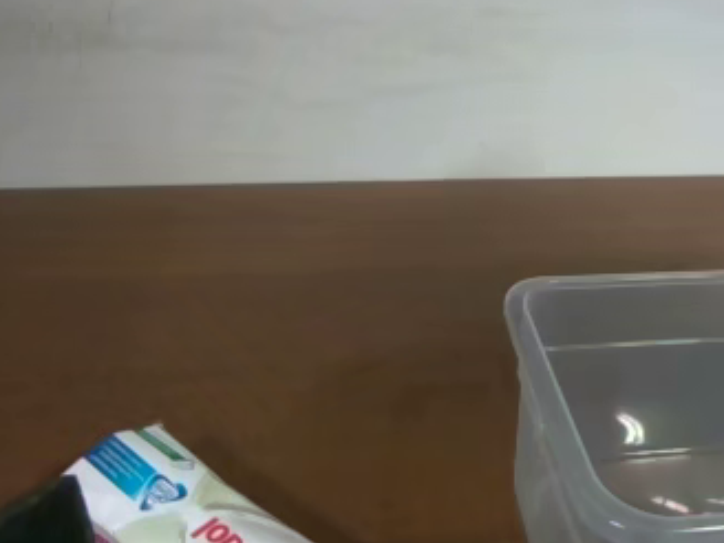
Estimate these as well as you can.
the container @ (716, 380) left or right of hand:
right
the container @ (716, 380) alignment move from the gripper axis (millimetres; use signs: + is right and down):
[124, 123]
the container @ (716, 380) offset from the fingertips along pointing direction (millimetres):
200
